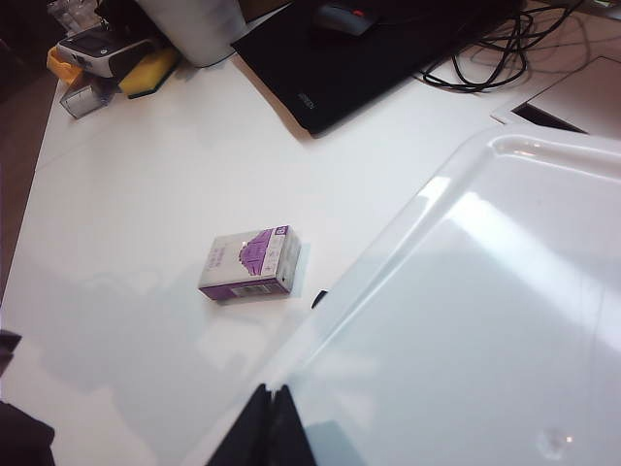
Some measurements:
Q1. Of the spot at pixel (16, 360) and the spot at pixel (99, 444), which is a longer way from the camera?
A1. The spot at pixel (16, 360)

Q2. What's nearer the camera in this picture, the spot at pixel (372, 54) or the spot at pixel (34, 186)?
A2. The spot at pixel (372, 54)

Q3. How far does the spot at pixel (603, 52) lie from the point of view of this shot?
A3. Roughly 39.0 centimeters

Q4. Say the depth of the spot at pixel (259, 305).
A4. Roughly 35.8 centimeters

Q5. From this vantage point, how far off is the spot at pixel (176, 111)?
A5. Roughly 69.0 centimeters

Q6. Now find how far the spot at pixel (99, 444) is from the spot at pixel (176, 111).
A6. Roughly 50.3 centimeters

